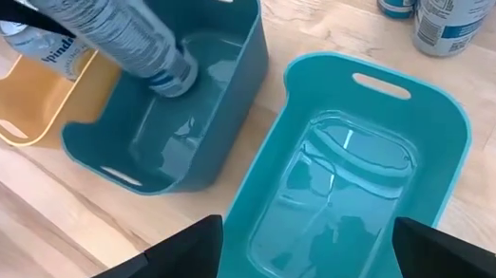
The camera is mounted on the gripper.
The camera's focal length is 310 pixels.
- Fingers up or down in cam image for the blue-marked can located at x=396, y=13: up
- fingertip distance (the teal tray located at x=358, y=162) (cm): 19.4
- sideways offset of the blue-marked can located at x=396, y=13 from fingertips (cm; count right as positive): 10.5
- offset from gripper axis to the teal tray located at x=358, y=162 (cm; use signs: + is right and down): (6.3, 3.7)
